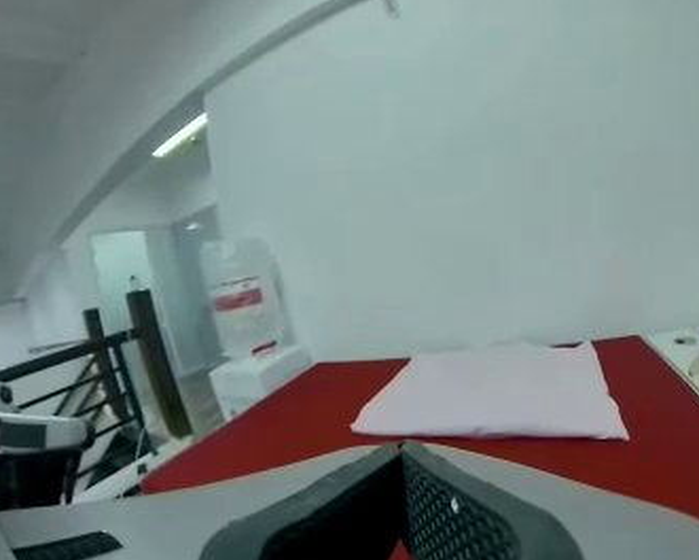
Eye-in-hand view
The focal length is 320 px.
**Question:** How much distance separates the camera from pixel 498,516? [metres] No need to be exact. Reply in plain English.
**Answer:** Pixel 498,516 is at a depth of 0.06 m.

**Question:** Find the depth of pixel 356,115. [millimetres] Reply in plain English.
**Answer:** The distance from the camera to pixel 356,115 is 1065 mm.

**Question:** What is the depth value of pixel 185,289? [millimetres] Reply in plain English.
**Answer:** Measured from the camera, pixel 185,289 is 2683 mm away.

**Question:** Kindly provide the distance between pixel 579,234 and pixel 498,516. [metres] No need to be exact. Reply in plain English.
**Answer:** The distance from pixel 579,234 to pixel 498,516 is 0.94 m.

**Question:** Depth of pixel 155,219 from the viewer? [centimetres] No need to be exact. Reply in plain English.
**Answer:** The depth of pixel 155,219 is 287 cm.

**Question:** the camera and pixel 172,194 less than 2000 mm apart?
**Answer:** No.

